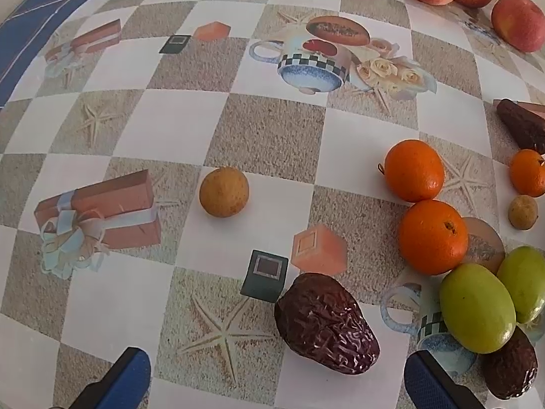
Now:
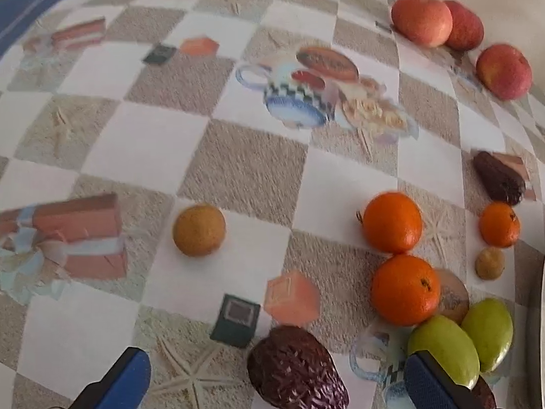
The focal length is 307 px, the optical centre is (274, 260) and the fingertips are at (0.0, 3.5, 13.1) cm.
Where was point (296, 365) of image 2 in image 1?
[318, 309]
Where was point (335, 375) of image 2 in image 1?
[362, 322]
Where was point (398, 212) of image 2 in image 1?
[415, 159]
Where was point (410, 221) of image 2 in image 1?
[429, 166]
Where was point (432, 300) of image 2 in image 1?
[458, 244]
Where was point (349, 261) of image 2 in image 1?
[375, 213]
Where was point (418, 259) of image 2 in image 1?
[441, 203]
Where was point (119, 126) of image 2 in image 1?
[145, 112]
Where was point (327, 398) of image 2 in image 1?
[354, 345]
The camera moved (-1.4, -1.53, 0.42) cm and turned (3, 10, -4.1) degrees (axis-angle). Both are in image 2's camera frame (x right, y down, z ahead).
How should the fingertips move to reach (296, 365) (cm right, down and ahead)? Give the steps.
Match in image 1: (318, 309)
Lens distortion: too large to triangulate
Depth ≈ 12.0 cm
Right of the camera ≈ 0.9 cm
Down from the camera ≈ 4.3 cm
Offset = (right, down, depth) - fingertips = (0.9, 4.3, 12.0) - (0.0, 3.5, 13.1) = (0.9, 0.8, -1.1) cm
Between the fingers? yes
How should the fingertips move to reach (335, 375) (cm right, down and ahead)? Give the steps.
Match in image 1: (362, 322)
Lens distortion: too large to triangulate
Depth ≈ 13.1 cm
Right of the camera ≈ 2.8 cm
Down from the camera ≈ 5.2 cm
Offset = (right, down, depth) - fingertips = (2.8, 5.2, 13.1) - (0.0, 3.5, 13.1) = (2.8, 1.7, 0.0) cm
Between the fingers? maybe
